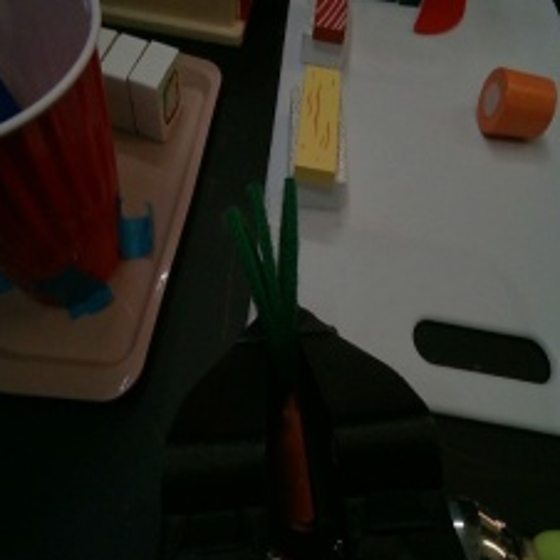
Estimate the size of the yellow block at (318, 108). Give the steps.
Real size ≈ 7.1 cm
Edges: (316, 182), (320, 68)
Size in the image = √((320 - 316)² + (182 - 68)²) = 114 px
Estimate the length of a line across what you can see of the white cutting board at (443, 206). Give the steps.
Real size ≈ 25.9 cm
Edges: (443, 35), (443, 412)
Size in the image = 412 - 35 = 377 px
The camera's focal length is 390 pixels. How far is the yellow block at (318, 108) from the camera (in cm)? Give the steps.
Depth = focal length · real size / size in the image = 390 · 7.1 / 114 = 24.3 cm
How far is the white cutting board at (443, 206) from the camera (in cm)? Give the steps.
Depth = focal length · real size / size in the image = 390 · 25.9 / 377 = 26.8 cm
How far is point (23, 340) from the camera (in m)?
0.205
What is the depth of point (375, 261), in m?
0.240
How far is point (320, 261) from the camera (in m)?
0.237
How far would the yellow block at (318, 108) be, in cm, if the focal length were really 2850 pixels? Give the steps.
Depth = focal length · real size / size in the image = 2850 · 7.1 / 114 = 177.5 cm
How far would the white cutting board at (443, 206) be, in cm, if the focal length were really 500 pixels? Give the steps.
Depth = focal length · real size / size in the image = 500 · 25.9 / 377 = 34.4 cm
